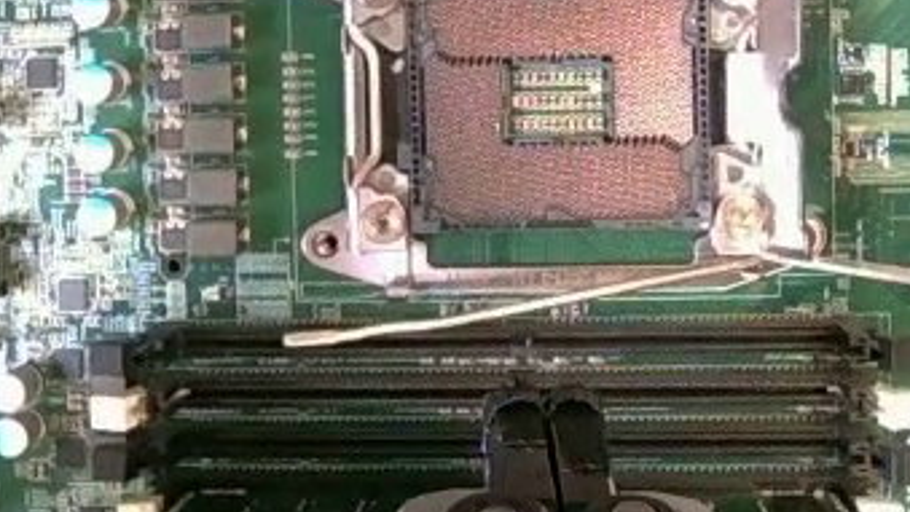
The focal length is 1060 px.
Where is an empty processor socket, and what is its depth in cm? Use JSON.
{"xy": [551, 100], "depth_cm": 21.0}
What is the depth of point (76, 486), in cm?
22.1
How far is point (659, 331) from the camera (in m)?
0.207
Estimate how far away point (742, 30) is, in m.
0.204
